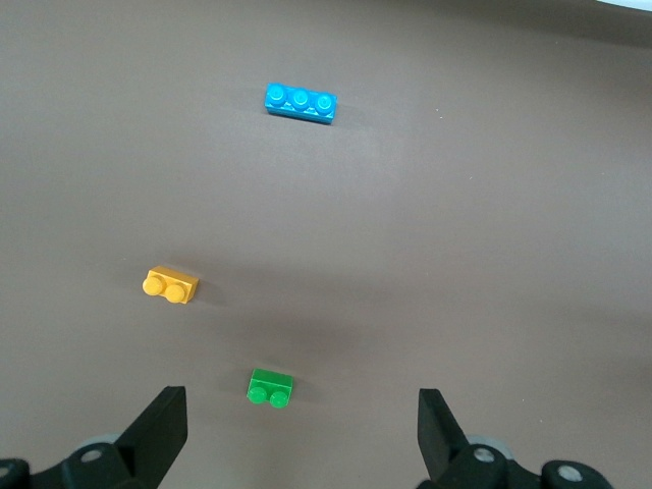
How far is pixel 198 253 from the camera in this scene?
1.929 ft

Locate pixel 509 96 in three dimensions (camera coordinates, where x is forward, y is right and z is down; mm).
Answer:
(590, 272, -229)

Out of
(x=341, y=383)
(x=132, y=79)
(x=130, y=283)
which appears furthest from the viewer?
(x=341, y=383)

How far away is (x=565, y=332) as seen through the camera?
65.2cm

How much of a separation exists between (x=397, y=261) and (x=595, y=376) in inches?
15.92

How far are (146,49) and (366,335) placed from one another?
52.5cm

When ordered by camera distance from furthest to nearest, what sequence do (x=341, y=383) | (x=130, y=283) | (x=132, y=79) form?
(x=341, y=383) → (x=130, y=283) → (x=132, y=79)

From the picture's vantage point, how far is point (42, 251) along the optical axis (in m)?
0.571

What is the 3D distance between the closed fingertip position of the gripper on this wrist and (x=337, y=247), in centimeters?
44.4

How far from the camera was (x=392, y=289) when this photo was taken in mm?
619

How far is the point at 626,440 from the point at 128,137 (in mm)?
958

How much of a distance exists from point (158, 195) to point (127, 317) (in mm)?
192

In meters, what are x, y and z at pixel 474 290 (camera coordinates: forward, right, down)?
(0.630, 0.232, 0.067)

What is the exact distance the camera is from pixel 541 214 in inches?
24.42

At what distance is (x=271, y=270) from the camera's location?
60.0cm

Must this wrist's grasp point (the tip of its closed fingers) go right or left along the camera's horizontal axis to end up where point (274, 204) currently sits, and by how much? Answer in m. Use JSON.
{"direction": "left", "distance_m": 0.071}

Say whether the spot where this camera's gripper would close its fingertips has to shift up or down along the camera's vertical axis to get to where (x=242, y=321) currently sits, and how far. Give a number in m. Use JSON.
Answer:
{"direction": "down", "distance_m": 0.050}

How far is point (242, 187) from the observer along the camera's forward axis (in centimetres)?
57.9

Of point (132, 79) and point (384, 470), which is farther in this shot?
point (384, 470)

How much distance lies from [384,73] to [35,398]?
720 millimetres

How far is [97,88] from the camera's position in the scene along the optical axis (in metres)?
0.544

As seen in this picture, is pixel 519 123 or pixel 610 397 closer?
pixel 519 123

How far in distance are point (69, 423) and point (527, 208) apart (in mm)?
791

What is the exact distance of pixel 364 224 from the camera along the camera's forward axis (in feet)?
1.972

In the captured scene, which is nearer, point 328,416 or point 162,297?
point 162,297

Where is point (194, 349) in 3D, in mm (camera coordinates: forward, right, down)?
(609, -209, 157)

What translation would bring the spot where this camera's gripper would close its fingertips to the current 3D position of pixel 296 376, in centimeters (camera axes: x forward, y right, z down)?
(46.4, -4.1, 14.1)
